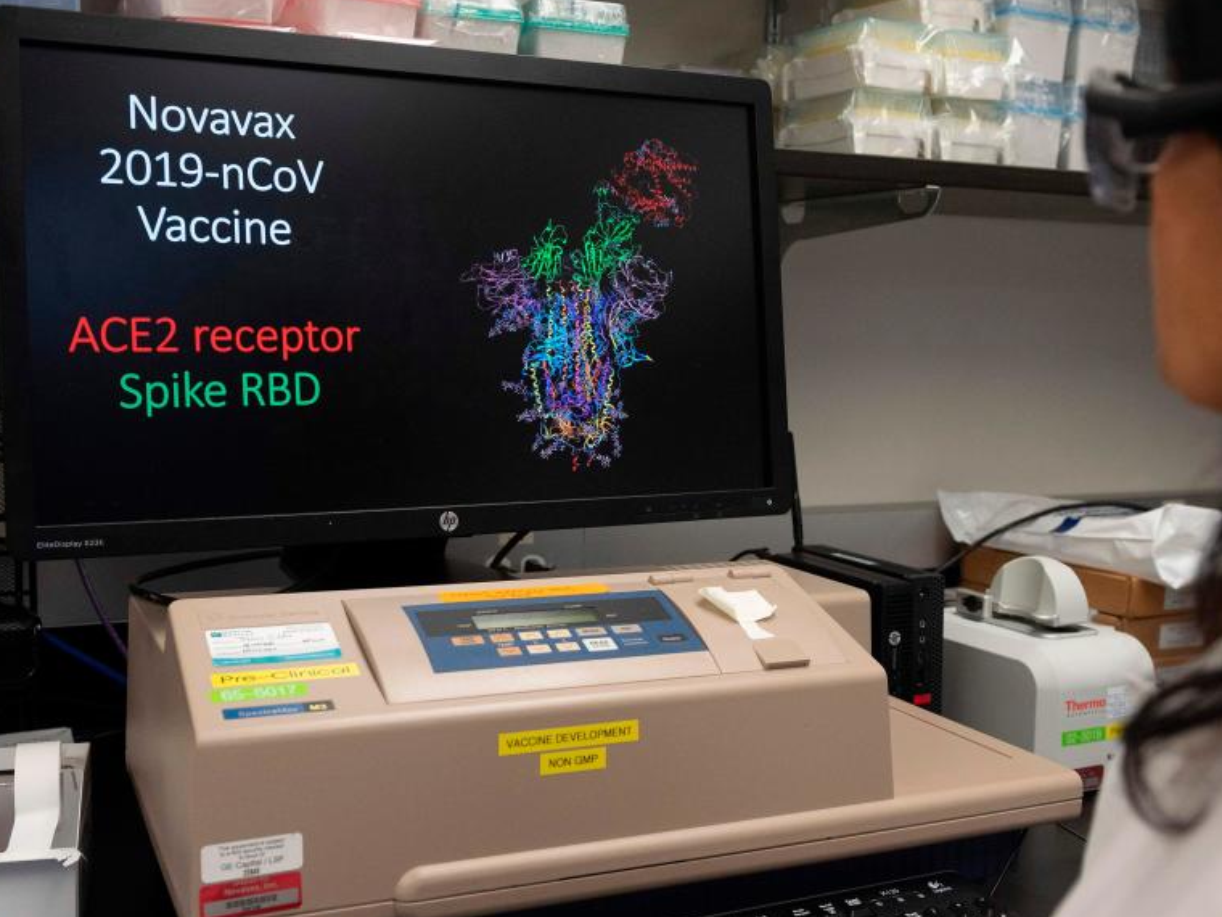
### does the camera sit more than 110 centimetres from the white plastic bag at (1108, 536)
Yep.

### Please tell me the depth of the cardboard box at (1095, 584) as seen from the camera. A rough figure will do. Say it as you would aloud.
One hundred eighty-four centimetres.

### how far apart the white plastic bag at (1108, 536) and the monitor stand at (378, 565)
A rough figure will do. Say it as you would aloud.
Sixty-seven centimetres.

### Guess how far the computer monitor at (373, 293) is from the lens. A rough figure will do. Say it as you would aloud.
One hundred forty-three centimetres.

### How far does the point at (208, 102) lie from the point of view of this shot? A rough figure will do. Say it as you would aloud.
One hundred forty centimetres.

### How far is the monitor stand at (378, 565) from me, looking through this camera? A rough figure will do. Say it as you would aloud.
One hundred fifty-two centimetres.

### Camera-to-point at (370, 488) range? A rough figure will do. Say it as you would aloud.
One hundred forty-three centimetres.

